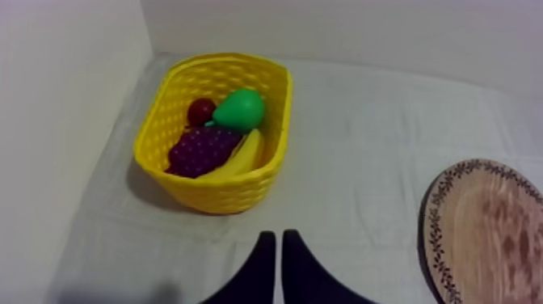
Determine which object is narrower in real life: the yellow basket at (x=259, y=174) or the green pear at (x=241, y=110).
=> The green pear.
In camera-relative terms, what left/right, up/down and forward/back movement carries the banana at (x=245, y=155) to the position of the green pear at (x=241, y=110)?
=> Left 0.009 metres, then up 0.066 metres, then forward 0.035 metres.
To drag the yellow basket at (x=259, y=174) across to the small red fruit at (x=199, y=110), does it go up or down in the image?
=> Up.
